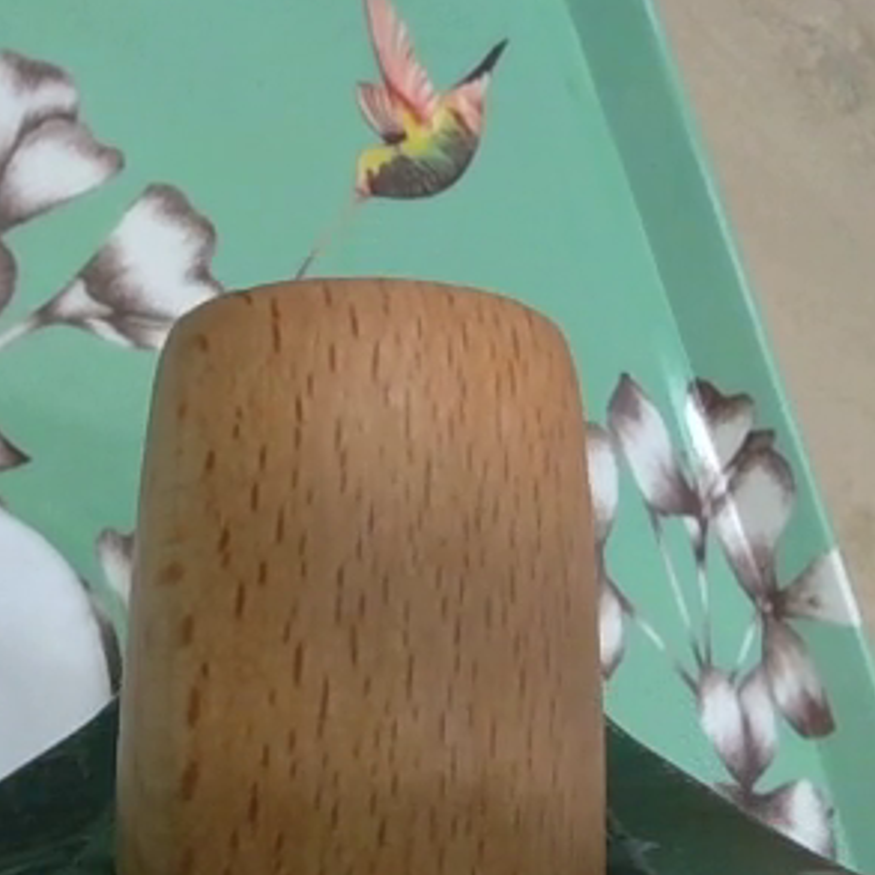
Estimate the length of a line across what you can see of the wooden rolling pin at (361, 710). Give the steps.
True size ~ 3.4 cm
Edges: (123, 710), (601, 710)
Size in pixels = 601 - 123 = 478 px
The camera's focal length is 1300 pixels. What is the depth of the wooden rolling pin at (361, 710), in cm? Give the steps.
Distance = focal length * true size / size in pixels = 1300 * 3.4 / 478 = 9.2 cm
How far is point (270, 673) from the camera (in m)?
0.086
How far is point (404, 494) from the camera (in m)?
0.092
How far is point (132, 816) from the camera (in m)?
0.084
